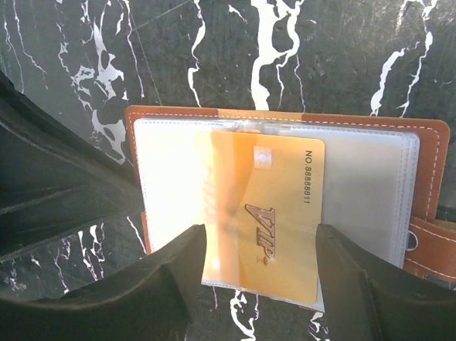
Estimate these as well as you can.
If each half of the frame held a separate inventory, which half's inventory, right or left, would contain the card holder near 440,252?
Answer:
right
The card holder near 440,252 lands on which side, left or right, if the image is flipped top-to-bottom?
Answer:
right
